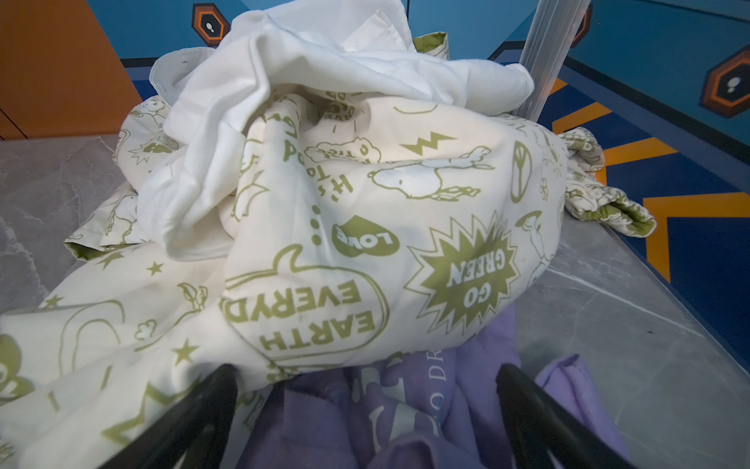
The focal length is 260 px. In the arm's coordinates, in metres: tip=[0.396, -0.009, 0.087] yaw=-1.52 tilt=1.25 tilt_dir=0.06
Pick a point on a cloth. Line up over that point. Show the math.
Cloth: at (595, 202)
Going straight down, the gripper lands at: (365, 406)
Offset right in the picture ~ 0.208 m
Offset up in the picture ~ 0.148 m
Picture right, in the arm's axes = (cos(yaw), sin(yaw)) = (cos(-1.52), sin(-1.52)) = (0.051, -0.999)
Picture up, in the arm's axes = (-sin(yaw), cos(yaw)) = (0.999, 0.051)
Move = offset right * picture right + offset up * picture up = 0.208 * (0.051, -0.999) + 0.148 * (0.999, 0.051) = (0.158, -0.200) m
Goal = tip + move = (0.396, -0.009) + (0.158, -0.200) = (0.554, -0.209) m
Length of the move = sqrt(0.158**2 + (-0.200)**2) = 0.255 m
Lined up already (within 0.02 m)? 0.255 >= 0.02, so no
